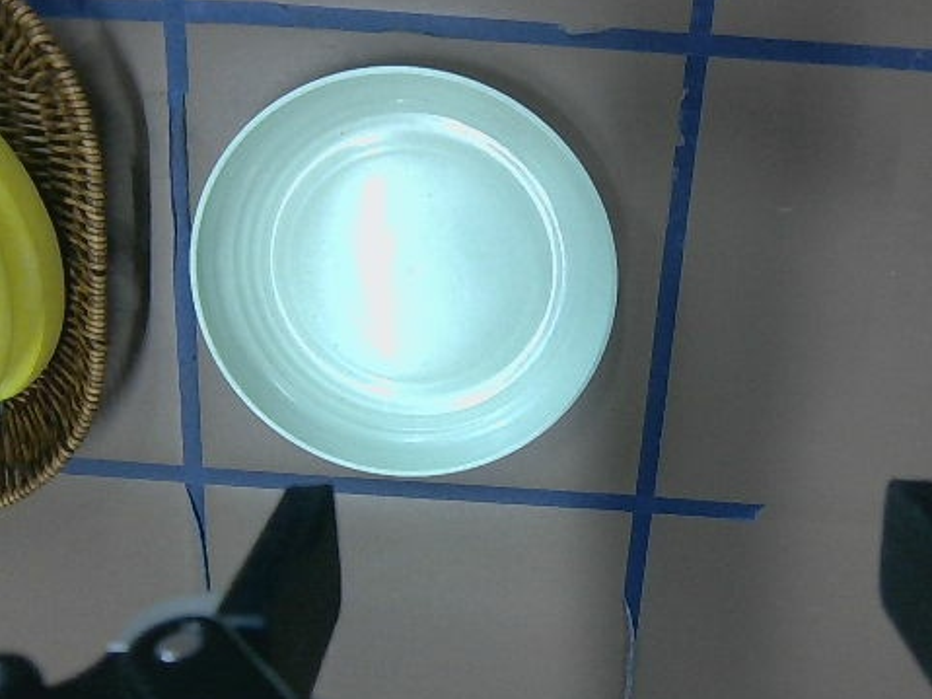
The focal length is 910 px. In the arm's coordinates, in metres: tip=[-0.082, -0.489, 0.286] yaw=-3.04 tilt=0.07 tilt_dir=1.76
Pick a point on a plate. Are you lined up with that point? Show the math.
Plate: at (403, 267)
Going straight down, the gripper lands at: (576, 211)
Offset right in the image ≈ -0.083 m
Offset up in the image ≈ -0.028 m
Image right, in the arm's axes = (cos(yaw), sin(yaw)) = (cos(-3.04), sin(-3.04)) = (-0.995, -0.101)
Image up, in the arm's axes = (-sin(yaw), cos(yaw)) = (0.101, -0.995)
Move = offset right × image right + offset up × image up = -0.083 × (-0.995, -0.101) + (-0.028) × (0.101, -0.995) = (0.080, 0.036) m
Target = tip + move = (-0.082, -0.489) + (0.080, 0.036) = (-0.002, -0.453) m
Length of the move = √(0.080² + 0.036²) = 0.088 m
Lined up (within 0.02 m)? 0.088 ≥ 0.02, so no
